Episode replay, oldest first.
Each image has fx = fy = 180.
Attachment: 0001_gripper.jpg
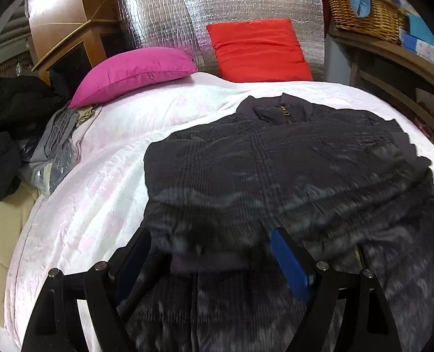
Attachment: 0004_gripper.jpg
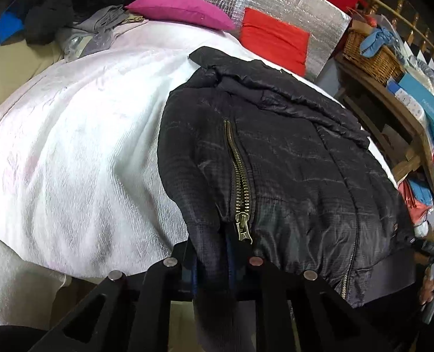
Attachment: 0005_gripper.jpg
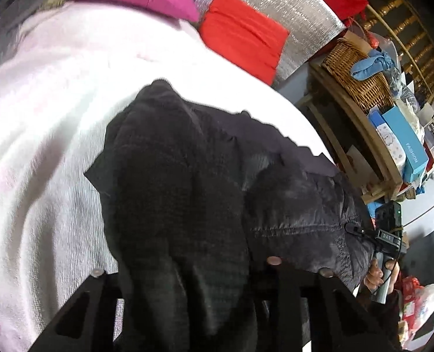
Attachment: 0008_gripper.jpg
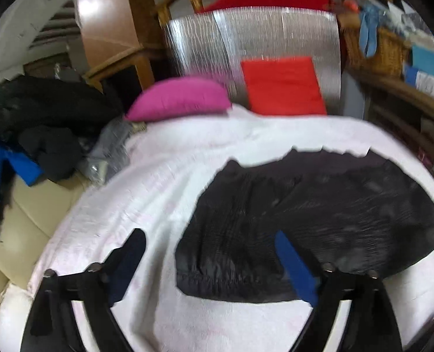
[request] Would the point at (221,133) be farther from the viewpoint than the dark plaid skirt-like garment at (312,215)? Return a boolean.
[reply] True
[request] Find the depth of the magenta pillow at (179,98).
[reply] About 57.4 centimeters
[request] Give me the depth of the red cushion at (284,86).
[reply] About 75.8 centimeters
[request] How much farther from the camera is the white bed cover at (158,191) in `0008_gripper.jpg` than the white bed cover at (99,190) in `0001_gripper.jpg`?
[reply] 15.1 centimeters
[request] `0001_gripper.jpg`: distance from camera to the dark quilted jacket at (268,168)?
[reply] About 18.4 centimeters
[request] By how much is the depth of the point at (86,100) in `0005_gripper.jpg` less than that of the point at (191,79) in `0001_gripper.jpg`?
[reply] 30.5 centimeters
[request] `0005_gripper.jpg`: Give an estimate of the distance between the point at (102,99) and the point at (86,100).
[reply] About 2.3 centimeters
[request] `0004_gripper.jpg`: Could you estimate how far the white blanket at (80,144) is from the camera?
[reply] About 14.9 centimeters
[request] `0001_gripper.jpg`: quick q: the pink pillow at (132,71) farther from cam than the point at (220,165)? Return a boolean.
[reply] True
